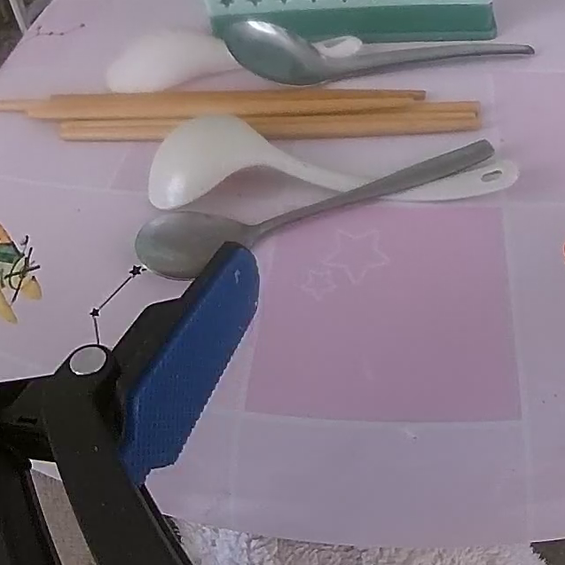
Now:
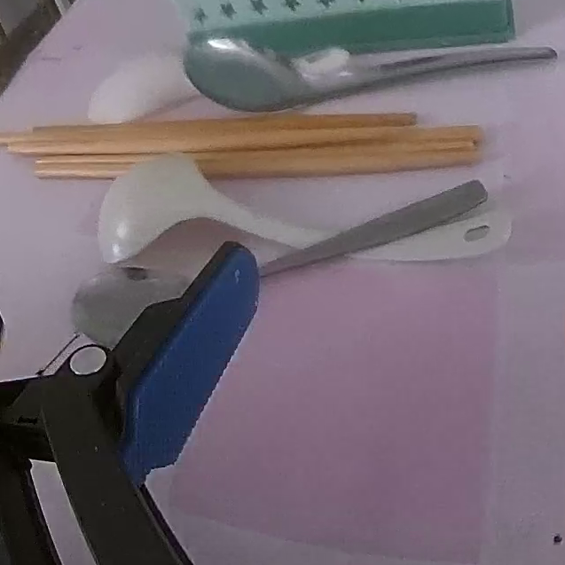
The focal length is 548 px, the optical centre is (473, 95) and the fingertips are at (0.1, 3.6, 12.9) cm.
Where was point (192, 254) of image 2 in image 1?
[245, 200]
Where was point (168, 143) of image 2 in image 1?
[204, 108]
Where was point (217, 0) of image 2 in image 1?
out of view
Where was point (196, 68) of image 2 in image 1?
[236, 44]
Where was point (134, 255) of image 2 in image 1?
[192, 201]
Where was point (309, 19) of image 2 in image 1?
[327, 10]
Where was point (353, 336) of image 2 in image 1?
[397, 256]
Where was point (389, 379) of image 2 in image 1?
[430, 286]
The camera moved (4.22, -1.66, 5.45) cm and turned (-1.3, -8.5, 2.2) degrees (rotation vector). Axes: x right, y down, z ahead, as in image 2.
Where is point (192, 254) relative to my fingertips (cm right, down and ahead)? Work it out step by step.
Same point in image 1: (245, 200)
Lens distortion: too large to triangulate
Depth by eye ≈ 18.6 cm
Right of the camera ≈ -10.9 cm
Down from the camera ≈ 6.2 cm
Offset = (right, down, depth) − fingertips = (-10.9, 6.2, 18.6) − (0.1, 3.6, 12.9) = (-11.0, 2.6, 5.7) cm
If I closed now, would that point be between the fingertips? no
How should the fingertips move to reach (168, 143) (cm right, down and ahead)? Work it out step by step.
Same point in image 1: (204, 108)
Lens distortion: too large to triangulate
Depth by eye ≈ 22.7 cm
Right of the camera ≈ -14.3 cm
Down from the camera ≈ 2.2 cm
Offset = (right, down, depth) − fingertips = (-14.3, 2.2, 22.7) − (0.1, 3.6, 12.9) = (-14.4, -1.4, 9.8) cm
If I closed now, would that point be between the fingertips? no
